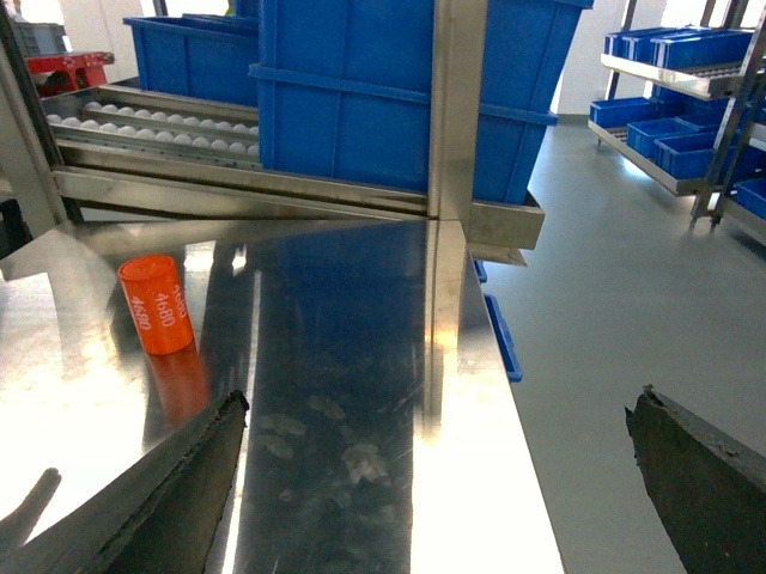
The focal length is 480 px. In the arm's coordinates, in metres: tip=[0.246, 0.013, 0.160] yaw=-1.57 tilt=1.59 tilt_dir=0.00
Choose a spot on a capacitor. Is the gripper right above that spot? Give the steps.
Capacitor: pixel (157, 305)
Spot straight below the gripper: below the picture
Error right in the picture ≈ -0.218 m
Error up in the picture ≈ 0.283 m
Picture right, in the arm's axes = (cos(yaw), sin(yaw)) = (cos(-1.57), sin(-1.57)) = (0.001, -1.000)
Picture up, in the arm's axes = (-sin(yaw), cos(yaw)) = (1.000, 0.001)
Move = error right × picture right + error up × picture up = -0.218 × (0.001, -1.000) + 0.283 × (1.000, 0.001) = (0.283, 0.218) m
Target = tip + move = (0.246, 0.013) + (0.283, 0.218) = (0.529, 0.231) m
Length of the move = √(0.283² + 0.218²) = 0.357 m
Lined up (within 0.02 m)? 0.357 ≥ 0.02, so no
